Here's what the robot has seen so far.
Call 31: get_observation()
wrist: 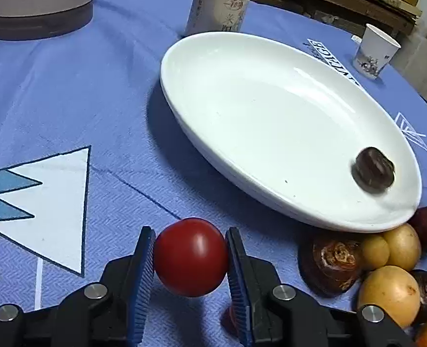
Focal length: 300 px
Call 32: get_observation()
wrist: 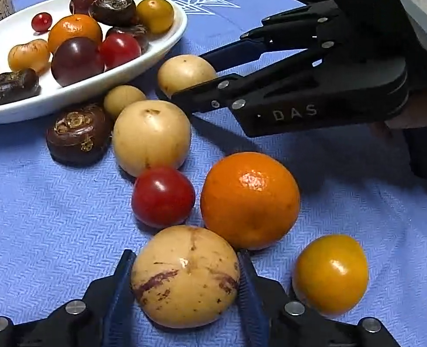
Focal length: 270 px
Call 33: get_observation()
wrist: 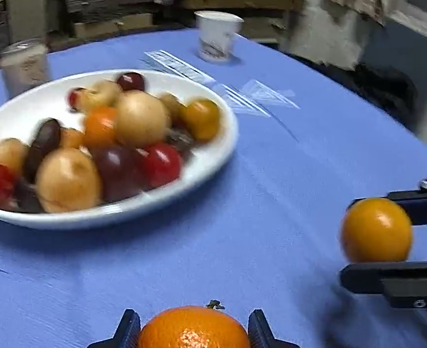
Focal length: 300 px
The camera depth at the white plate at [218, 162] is eight inches.
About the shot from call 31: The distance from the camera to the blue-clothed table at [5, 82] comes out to eight inches.
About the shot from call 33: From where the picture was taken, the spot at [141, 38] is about twenty-four inches away.
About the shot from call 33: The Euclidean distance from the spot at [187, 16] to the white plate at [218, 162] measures fifty-three inches.
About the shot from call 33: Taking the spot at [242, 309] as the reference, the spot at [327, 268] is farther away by one inch.
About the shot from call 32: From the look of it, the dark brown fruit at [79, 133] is five inches from the camera.
